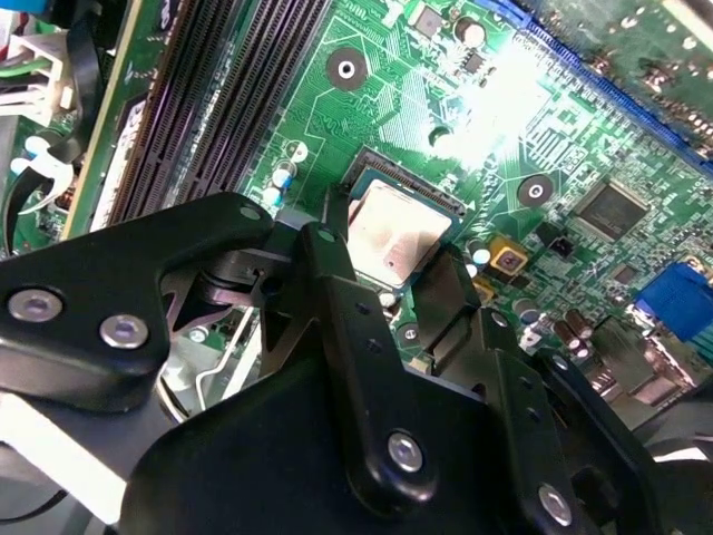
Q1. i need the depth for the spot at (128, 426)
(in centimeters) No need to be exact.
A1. 6 centimeters.

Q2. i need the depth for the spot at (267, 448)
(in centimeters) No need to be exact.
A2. 6 centimeters.

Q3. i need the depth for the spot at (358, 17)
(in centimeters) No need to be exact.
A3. 12 centimeters.

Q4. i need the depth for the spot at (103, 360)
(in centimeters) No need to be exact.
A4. 6 centimeters.

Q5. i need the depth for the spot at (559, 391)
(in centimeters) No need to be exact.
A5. 11 centimeters.

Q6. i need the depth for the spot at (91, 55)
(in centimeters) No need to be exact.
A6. 10 centimeters.

